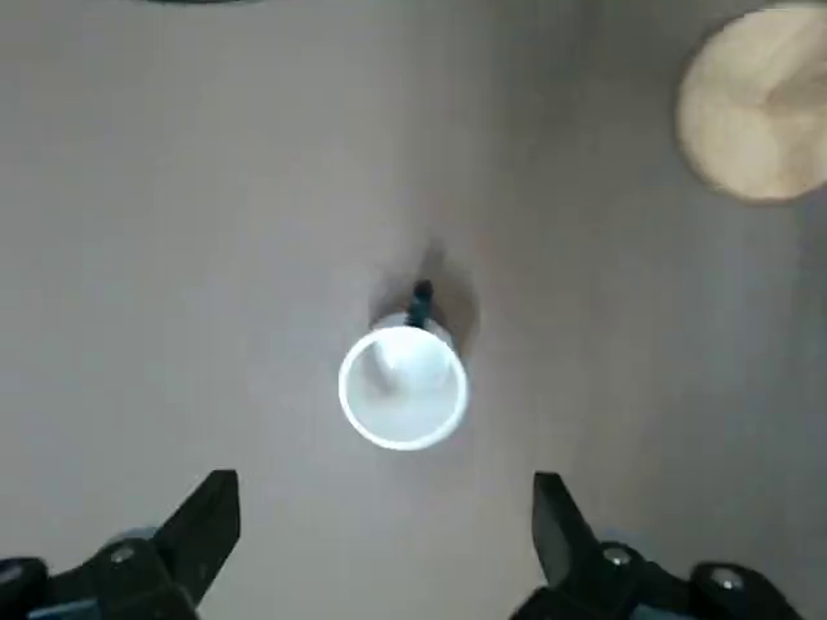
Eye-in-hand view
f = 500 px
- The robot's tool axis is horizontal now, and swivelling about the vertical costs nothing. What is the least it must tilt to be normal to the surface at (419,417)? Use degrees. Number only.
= 7
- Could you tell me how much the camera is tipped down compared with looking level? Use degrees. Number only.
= 80
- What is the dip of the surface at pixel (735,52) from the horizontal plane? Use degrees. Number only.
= 2
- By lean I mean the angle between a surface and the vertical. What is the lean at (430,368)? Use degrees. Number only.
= 85
